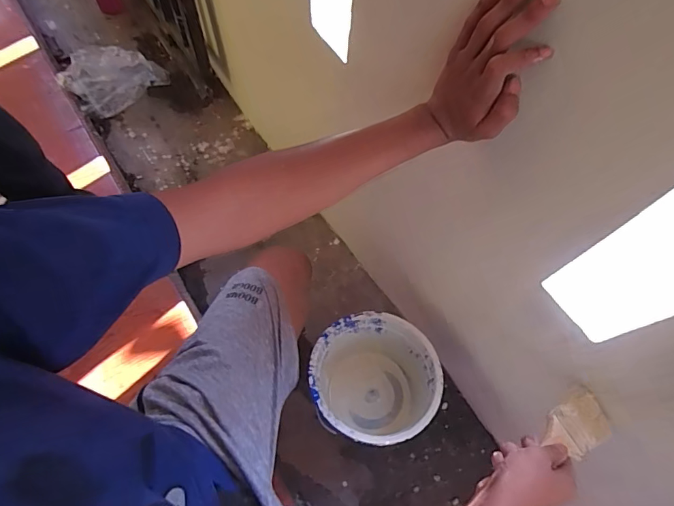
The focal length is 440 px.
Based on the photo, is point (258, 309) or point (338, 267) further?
point (338, 267)

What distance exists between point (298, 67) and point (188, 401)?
100.1 centimetres

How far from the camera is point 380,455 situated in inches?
35.88

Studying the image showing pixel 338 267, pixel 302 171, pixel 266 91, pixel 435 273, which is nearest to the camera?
pixel 302 171

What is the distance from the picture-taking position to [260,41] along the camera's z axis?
3.998 ft

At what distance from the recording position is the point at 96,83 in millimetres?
1286

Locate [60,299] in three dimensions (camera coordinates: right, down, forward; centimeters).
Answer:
(-18.1, 3.0, 28.1)

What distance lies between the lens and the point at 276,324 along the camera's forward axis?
72.8cm

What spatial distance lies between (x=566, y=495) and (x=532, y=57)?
43.6 cm

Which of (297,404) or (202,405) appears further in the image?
(297,404)

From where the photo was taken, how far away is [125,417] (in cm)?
35.0

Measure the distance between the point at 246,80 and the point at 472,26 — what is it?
3.570 feet

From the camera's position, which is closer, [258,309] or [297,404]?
[258,309]

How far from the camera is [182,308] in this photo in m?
1.013

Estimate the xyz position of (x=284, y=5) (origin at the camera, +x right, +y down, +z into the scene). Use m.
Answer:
(-0.132, -0.617, 1.100)

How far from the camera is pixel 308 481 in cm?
88.3

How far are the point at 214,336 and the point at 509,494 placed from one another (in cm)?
45.7

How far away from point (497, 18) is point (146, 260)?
0.353 metres

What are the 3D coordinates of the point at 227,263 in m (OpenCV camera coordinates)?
(-0.279, 0.026, 1.105)

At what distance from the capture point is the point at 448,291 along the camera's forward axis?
79.8cm

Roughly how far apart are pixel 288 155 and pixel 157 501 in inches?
12.64

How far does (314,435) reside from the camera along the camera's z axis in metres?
0.919

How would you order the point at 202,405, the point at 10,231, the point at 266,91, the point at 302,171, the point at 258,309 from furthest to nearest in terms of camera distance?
the point at 266,91 > the point at 258,309 > the point at 202,405 > the point at 302,171 > the point at 10,231
